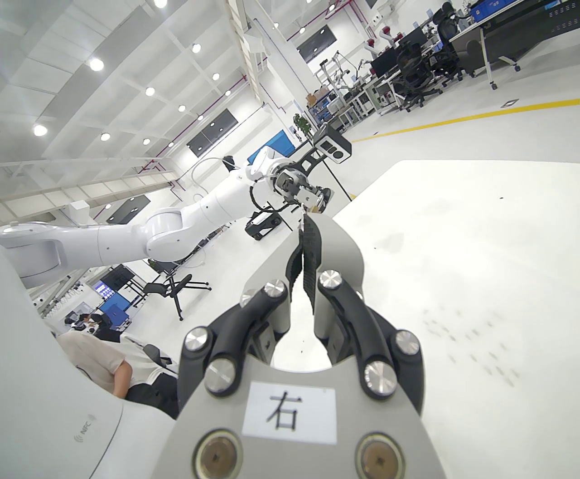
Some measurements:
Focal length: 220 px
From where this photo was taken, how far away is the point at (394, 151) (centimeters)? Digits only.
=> 283.7
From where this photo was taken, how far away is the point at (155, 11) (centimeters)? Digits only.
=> 243.0
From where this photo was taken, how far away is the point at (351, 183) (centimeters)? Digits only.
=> 300.6
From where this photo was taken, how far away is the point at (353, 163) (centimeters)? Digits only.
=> 364.4
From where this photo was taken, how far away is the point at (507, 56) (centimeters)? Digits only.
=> 209.2
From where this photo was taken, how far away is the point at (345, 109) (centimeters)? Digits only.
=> 549.8
